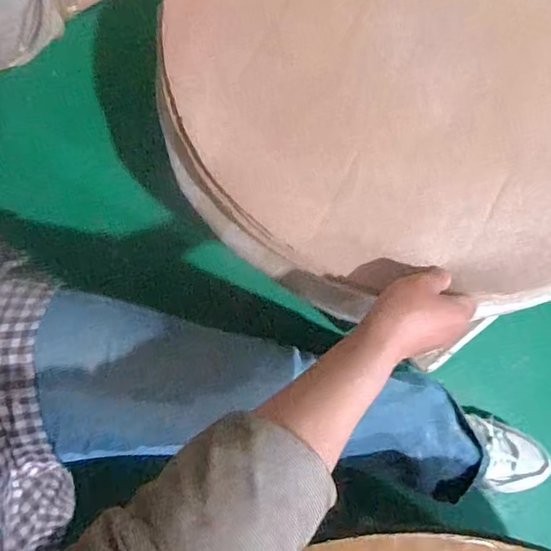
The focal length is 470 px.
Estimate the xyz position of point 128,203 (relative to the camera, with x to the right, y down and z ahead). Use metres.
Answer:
(-0.257, -0.131, 0.812)

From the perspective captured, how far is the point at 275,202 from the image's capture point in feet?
1.45

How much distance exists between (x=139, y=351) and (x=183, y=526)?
7.72 inches

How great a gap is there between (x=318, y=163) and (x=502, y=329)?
1.749ft

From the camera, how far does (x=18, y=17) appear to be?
13.87 inches

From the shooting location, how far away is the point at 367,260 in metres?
0.44

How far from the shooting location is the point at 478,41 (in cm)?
47.6

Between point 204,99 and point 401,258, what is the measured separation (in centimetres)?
24.4

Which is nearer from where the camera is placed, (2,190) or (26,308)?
(26,308)

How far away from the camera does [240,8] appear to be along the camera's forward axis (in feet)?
1.49

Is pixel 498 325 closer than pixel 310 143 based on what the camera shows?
No

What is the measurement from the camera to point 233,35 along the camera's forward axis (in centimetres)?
45.0

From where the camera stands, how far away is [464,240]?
448 millimetres

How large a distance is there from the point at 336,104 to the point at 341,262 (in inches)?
6.44

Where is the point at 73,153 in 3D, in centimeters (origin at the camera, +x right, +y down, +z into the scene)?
(-34.9, -21.5, 79.3)

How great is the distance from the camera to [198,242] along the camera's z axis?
0.81m

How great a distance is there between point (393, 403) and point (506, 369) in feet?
1.09

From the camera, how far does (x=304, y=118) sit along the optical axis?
18.00 inches

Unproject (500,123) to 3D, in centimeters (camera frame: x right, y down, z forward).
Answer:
(23.3, -15.9, 47.2)

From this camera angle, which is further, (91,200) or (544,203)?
(91,200)

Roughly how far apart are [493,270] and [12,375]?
1.472 feet
